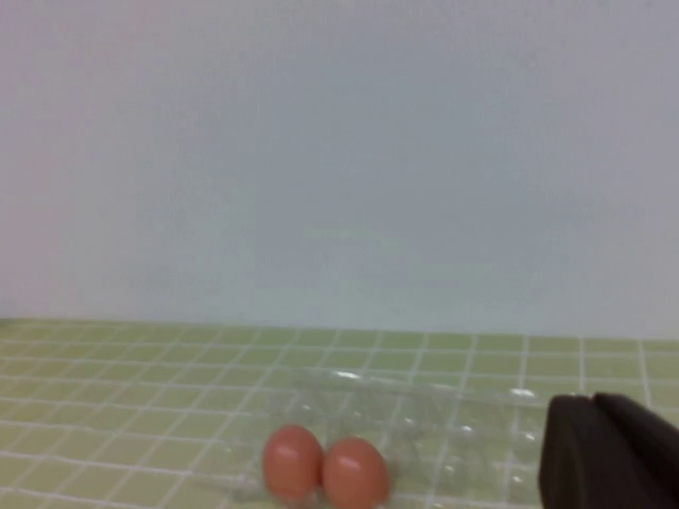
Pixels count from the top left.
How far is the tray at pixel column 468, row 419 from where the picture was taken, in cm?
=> 50.5 cm
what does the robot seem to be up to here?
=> probably handling some egg-like objects
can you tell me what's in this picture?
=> two reddish-brown, egg-shaped objects are in or behind a clear plastic container on a green surface with a white grid, with a plain pale wall behind and something dark at the lower right.
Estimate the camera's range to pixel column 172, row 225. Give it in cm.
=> 69.8 cm
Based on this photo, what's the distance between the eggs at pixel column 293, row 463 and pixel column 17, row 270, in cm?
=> 54.1 cm
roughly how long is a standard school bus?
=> a full-size one is usually around 35 to 45 feet long.
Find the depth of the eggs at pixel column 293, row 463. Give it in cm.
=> 42.2 cm
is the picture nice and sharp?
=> no, it's a bit soft and grainy.
